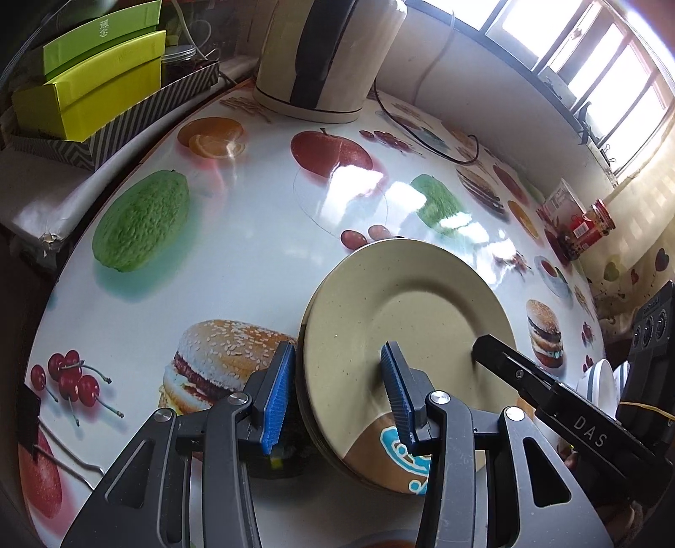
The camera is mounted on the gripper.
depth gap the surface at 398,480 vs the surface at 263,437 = 0.02 m.
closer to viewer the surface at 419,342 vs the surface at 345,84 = The surface at 419,342.
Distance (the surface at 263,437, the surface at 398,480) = 0.07 m.
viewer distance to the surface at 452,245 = 0.22 m.
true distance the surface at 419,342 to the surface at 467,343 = 0.04 m.
